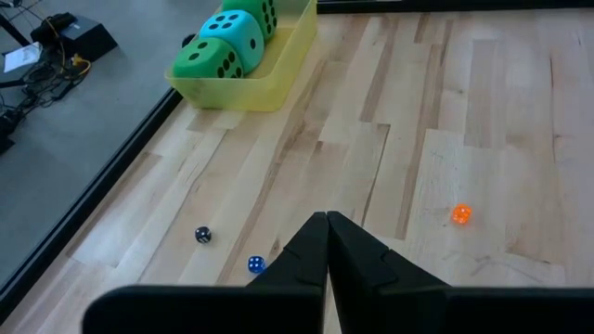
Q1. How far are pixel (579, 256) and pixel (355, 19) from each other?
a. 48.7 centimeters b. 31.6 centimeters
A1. a.

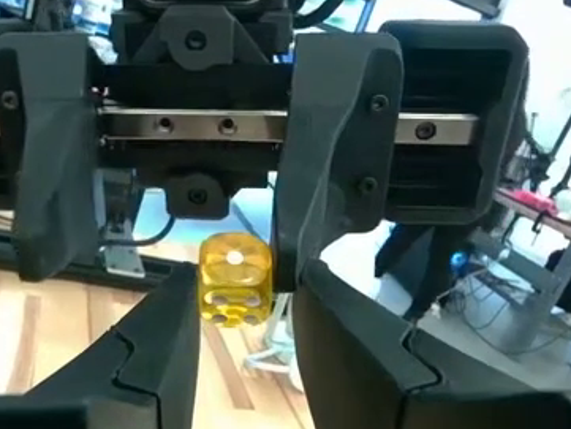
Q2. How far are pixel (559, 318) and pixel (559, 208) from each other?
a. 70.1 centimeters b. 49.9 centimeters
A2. a.

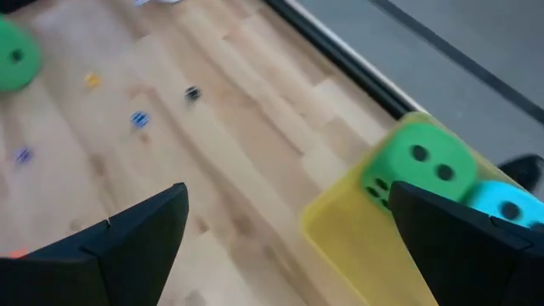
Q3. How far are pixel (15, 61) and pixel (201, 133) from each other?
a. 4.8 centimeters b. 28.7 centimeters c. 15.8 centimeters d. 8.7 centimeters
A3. b.

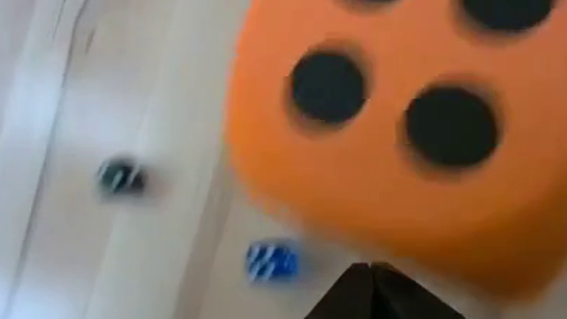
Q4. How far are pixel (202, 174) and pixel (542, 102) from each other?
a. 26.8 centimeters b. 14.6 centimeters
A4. b.

